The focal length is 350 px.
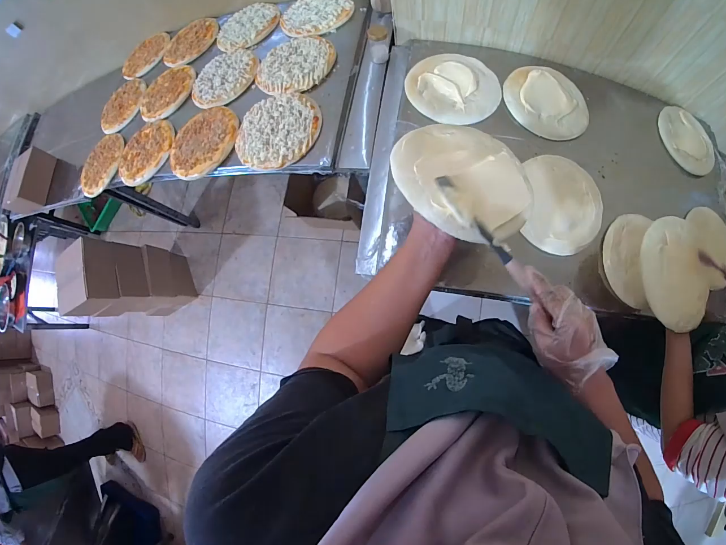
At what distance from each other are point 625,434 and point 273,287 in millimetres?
1373

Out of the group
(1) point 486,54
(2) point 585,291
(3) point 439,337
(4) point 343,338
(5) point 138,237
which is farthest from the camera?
(5) point 138,237

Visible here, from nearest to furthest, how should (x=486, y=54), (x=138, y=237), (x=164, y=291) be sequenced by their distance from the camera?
(x=486, y=54) → (x=164, y=291) → (x=138, y=237)

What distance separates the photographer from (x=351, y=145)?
0.711 meters

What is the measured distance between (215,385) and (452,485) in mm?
1519

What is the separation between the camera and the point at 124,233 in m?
1.617

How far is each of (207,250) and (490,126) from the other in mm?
1350

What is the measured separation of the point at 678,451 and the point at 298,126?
937 millimetres

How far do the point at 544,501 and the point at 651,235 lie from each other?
0.502 metres

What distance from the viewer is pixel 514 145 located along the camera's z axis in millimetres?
631

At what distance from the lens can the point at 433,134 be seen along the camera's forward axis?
44.6cm

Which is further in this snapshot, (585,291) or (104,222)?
(104,222)

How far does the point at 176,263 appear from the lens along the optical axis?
1.429 meters

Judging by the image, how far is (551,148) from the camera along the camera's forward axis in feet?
2.008

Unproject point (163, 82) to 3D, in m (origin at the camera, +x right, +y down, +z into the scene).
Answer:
(-0.598, -0.573, 0.791)

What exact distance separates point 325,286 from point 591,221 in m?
1.023

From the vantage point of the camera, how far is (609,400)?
0.287 meters

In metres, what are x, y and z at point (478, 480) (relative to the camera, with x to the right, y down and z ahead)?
(0.071, 0.130, 0.181)

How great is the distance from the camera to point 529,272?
0.356 meters

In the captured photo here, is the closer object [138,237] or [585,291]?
[585,291]

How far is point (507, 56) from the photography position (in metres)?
0.663

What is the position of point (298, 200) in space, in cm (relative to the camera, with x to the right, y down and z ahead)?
(-24.4, -26.8, 126.7)

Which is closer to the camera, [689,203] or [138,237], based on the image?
[689,203]
